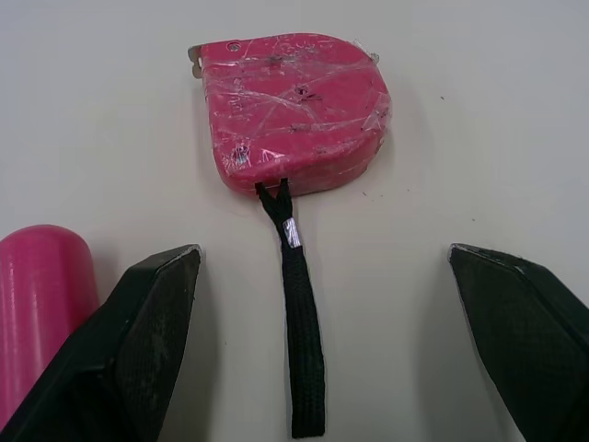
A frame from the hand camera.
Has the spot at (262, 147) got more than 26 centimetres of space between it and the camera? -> no
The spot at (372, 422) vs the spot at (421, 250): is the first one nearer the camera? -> yes
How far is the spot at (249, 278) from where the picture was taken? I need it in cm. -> 10.2 centimetres
